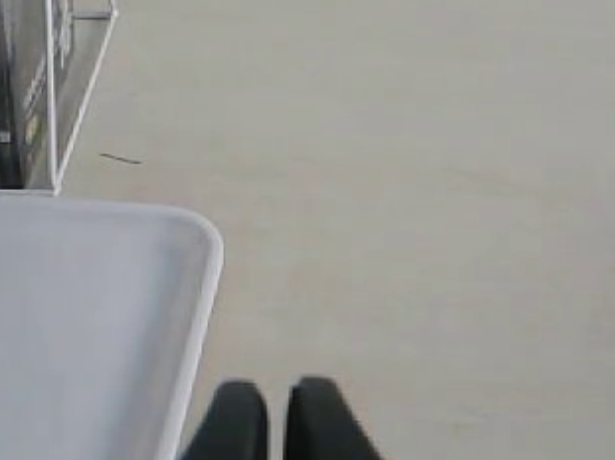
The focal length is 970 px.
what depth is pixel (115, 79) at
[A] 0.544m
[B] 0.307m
A
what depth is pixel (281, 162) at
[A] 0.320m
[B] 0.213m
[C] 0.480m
C
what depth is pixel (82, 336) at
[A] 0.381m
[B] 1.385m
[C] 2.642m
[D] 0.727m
A
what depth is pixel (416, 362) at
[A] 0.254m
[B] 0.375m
B
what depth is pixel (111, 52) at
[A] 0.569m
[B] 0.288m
A
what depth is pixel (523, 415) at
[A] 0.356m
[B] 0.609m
A
